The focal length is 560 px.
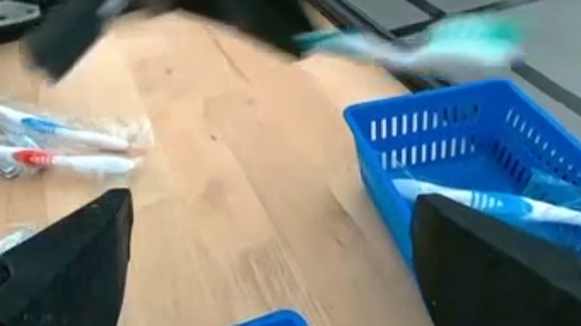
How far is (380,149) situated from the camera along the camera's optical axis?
388 millimetres

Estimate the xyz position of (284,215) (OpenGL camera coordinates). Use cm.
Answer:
(-0.6, -3.4, -36.9)

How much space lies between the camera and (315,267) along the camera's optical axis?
33.8 centimetres

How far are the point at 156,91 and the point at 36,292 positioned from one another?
1.428 feet

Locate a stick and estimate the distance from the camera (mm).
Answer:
(535,212), 309 mm

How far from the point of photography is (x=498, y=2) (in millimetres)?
2384

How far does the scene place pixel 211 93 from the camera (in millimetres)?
476

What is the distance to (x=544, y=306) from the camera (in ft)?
0.24

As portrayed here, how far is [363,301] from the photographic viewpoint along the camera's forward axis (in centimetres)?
32.1

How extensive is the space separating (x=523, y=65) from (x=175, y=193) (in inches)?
74.73

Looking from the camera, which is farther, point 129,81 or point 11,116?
point 129,81

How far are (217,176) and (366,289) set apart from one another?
0.13 metres

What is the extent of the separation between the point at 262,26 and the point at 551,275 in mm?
192

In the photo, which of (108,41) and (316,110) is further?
(108,41)

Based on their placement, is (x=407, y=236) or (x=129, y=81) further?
(x=129, y=81)

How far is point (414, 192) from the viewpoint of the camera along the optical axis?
0.35 metres

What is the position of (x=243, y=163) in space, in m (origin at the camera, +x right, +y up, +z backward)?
(-0.036, 0.000, -0.408)

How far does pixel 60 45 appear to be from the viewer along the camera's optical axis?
0.20 meters
